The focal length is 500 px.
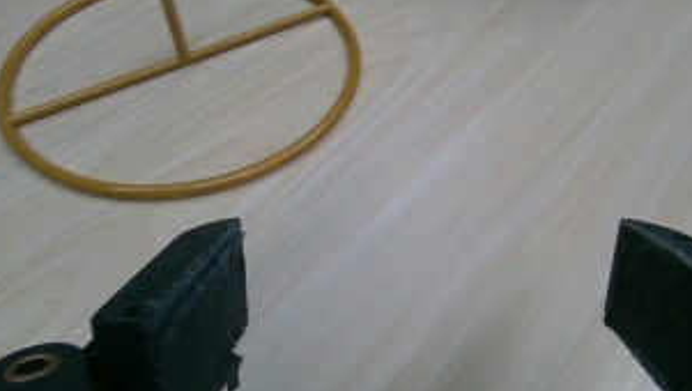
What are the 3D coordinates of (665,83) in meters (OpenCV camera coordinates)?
(0.156, -0.055, 0.233)

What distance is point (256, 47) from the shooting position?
25.3 cm

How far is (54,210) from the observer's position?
0.196 meters

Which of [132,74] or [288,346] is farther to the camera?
[132,74]

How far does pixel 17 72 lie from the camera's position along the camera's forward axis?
0.244 meters

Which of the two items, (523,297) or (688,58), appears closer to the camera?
(523,297)

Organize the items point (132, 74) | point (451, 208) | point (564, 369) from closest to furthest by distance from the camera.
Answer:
point (564, 369)
point (451, 208)
point (132, 74)

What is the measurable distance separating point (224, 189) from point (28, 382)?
0.463 ft

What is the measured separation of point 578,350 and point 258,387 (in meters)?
0.104

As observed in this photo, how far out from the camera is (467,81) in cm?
23.6

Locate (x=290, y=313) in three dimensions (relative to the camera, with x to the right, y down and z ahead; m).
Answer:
(-0.018, 0.040, 0.168)

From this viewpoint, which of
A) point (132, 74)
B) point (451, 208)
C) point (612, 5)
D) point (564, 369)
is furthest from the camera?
point (612, 5)

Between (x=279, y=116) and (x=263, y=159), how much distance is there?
25mm

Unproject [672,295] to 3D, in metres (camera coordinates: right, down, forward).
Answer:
(0.054, 0.016, 0.077)

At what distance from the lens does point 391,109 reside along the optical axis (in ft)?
0.740

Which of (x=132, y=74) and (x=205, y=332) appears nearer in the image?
(x=205, y=332)

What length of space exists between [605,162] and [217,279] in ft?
0.594

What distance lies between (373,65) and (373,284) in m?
0.117

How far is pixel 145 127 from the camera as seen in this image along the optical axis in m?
0.221

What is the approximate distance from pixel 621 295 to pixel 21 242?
7.67 inches

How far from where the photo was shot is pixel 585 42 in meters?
0.253

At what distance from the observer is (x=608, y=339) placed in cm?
15.8

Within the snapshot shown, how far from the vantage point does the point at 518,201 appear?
19.3 cm
